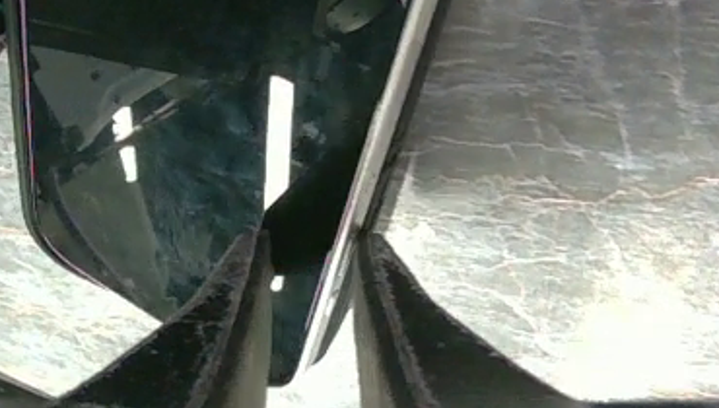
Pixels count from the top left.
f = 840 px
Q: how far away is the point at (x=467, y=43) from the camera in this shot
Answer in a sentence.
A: Measured from the camera, the point at (x=467, y=43) is 132 mm away.
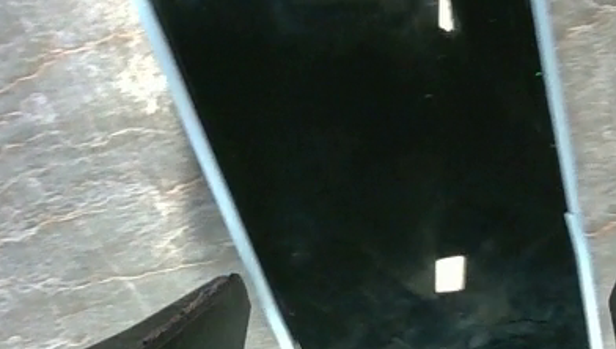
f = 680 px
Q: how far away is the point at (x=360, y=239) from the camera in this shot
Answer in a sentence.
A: Measured from the camera, the point at (x=360, y=239) is 158 mm away.
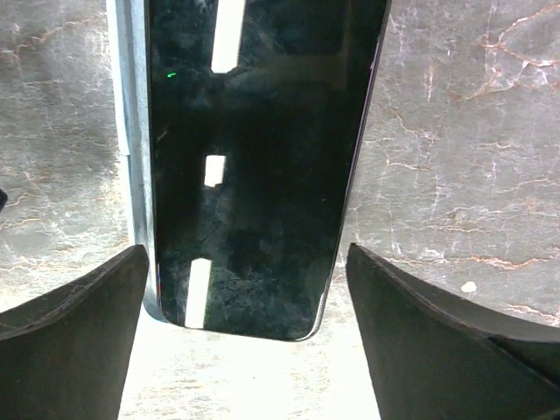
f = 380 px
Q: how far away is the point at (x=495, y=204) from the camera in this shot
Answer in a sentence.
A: Measured from the camera, the point at (x=495, y=204) is 171 mm away.
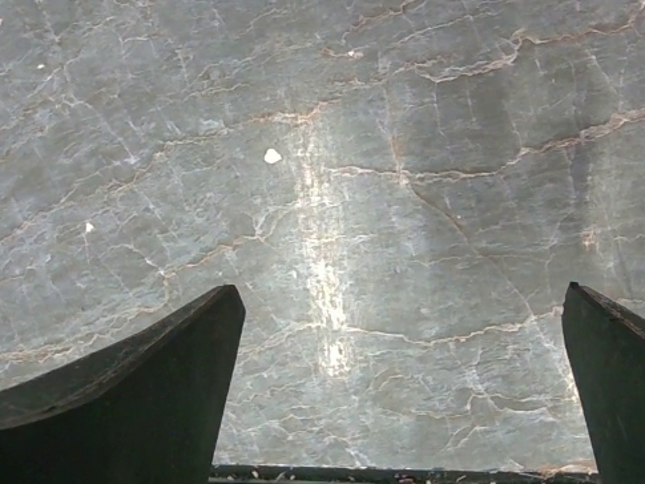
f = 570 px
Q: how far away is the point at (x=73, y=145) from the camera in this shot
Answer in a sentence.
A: Measured from the camera, the point at (x=73, y=145) is 277 mm away.
